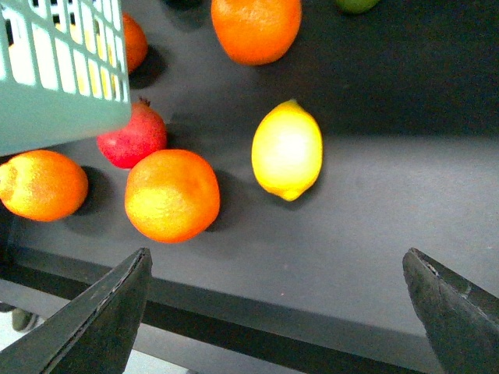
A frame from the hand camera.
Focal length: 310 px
**How far must the end effector move forward until its tips are level with the red pomegranate?**
Looking down the gripper's axis, the fingertips are behind the red pomegranate by 23.7 centimetres.

**How far to the left or right of where the gripper is pointing is the lemon?**
Compared with the fingertips, the lemon sits off to the side by 2.3 centimetres right.

**How far does the arm still need to advance before the fingertips are even with the lemon?**
The gripper's remaining advance to be level with the lemon is 17.6 centimetres.

